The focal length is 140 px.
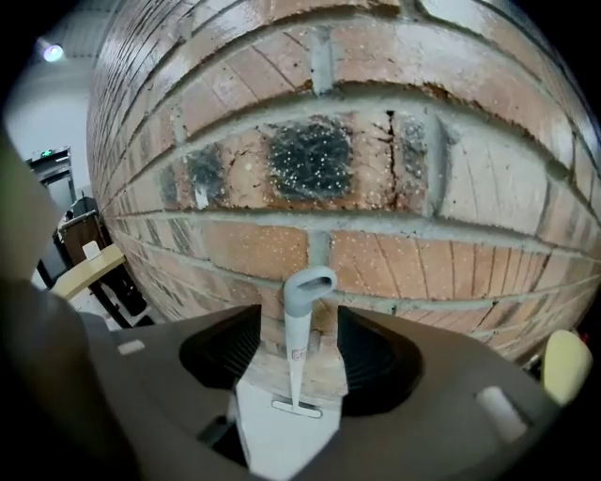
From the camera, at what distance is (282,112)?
61 millimetres

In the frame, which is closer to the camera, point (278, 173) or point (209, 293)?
point (278, 173)

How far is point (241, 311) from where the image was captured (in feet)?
0.235

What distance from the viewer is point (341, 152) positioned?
6.3 cm

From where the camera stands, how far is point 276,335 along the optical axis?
0.165 metres

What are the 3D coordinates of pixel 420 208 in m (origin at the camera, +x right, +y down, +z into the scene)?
(0.063, -0.016, 0.061)

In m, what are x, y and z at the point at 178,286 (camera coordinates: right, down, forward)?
(-0.237, 0.093, 0.219)

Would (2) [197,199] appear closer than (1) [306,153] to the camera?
No

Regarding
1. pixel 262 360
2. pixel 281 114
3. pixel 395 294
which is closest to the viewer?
pixel 281 114

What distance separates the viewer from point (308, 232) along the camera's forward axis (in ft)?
0.288

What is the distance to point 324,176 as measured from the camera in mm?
70

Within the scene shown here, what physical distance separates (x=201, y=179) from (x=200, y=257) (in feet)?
0.301

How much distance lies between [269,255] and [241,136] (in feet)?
0.273

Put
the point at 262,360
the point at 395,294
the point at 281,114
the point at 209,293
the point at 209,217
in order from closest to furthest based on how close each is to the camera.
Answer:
the point at 281,114 → the point at 395,294 → the point at 209,217 → the point at 209,293 → the point at 262,360

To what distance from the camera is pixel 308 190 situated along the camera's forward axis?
76 mm

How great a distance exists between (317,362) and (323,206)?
224 millimetres

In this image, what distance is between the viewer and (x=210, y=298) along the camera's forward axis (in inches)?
7.15

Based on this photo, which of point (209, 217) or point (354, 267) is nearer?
point (354, 267)

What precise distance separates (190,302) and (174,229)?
18.6cm

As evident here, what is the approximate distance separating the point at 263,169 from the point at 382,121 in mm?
68

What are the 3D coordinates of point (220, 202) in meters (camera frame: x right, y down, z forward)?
(-0.062, -0.028, 0.099)

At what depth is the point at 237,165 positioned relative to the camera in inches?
3.22

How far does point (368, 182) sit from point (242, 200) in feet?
0.257
